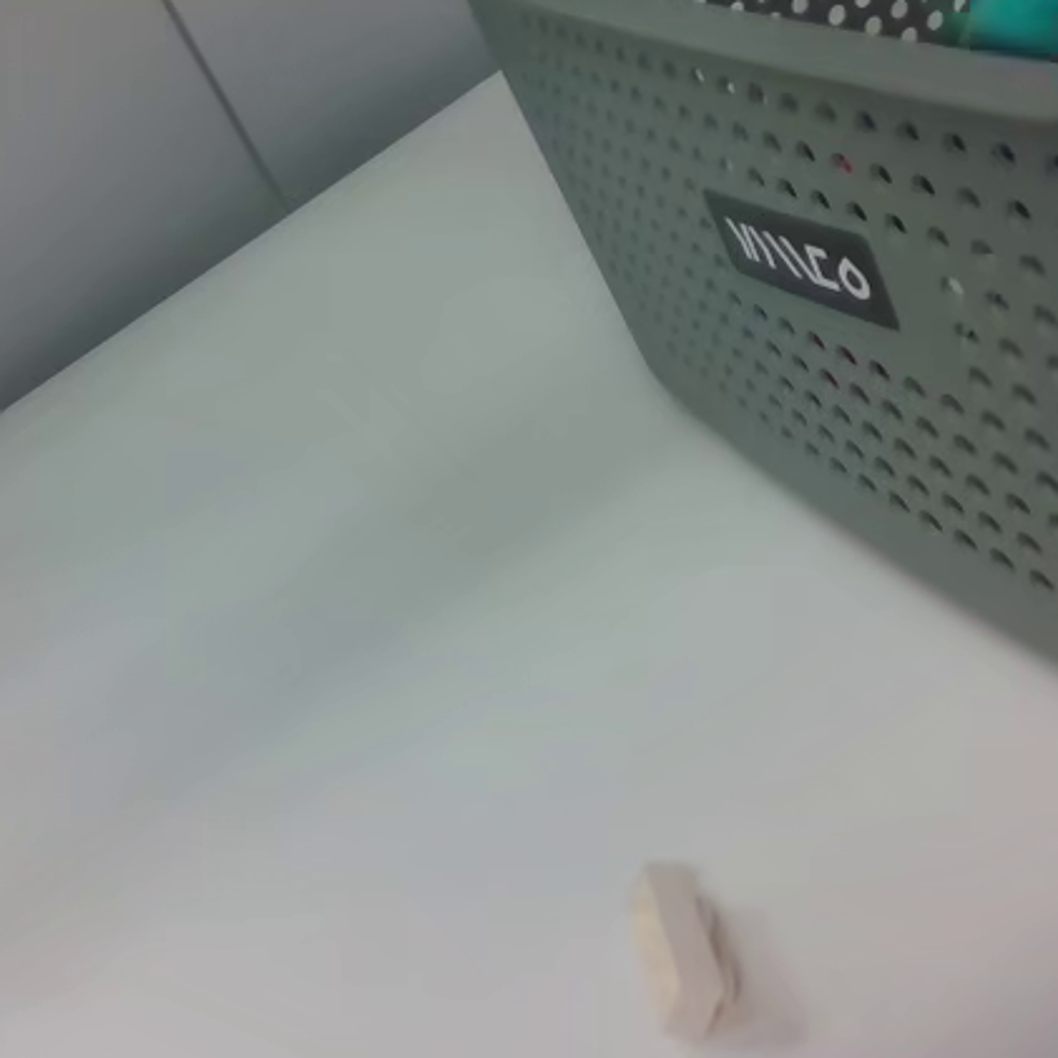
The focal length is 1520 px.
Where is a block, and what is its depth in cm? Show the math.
Position in the image: (684, 951)
Opposite edges: (645, 963), (719, 938)
Span in the image = sqrt((719 - 645)^2 + (963 - 938)^2) = 78 px
Real span: about 1.6 cm
Distance = focal length * real span / span in the image = 1520 * 1.6 / 78 = 31.2 cm
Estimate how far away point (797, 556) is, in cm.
39.3
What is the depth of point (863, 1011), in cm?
29.3
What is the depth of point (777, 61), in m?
0.252
